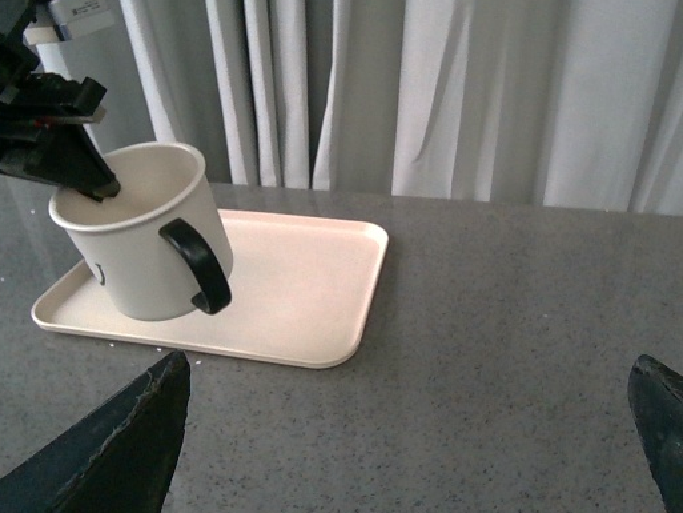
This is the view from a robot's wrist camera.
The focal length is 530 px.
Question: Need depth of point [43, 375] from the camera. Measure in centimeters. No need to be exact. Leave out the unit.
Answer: 44

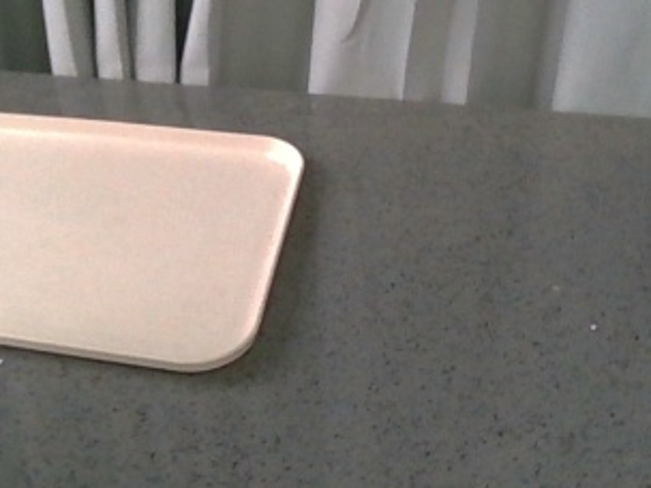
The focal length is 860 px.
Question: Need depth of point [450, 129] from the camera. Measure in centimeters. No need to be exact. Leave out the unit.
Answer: 65

